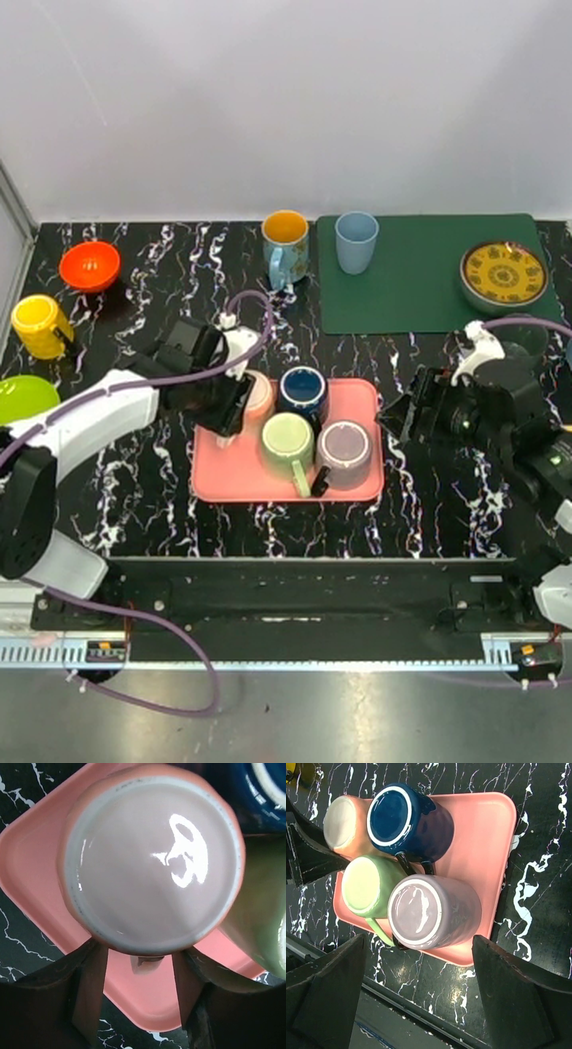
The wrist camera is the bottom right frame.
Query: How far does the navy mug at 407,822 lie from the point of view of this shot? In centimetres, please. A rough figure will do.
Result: Looks like 26 centimetres.
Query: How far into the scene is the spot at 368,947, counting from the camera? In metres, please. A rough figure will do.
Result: 0.41 metres, roughly.
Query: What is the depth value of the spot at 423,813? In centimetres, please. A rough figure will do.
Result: 26 centimetres, roughly.
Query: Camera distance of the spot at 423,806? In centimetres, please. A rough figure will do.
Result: That's 27 centimetres.
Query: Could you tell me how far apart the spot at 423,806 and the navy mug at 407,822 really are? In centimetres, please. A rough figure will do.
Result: They're about 3 centimetres apart.
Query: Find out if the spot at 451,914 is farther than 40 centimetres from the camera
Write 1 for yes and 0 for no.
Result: 0
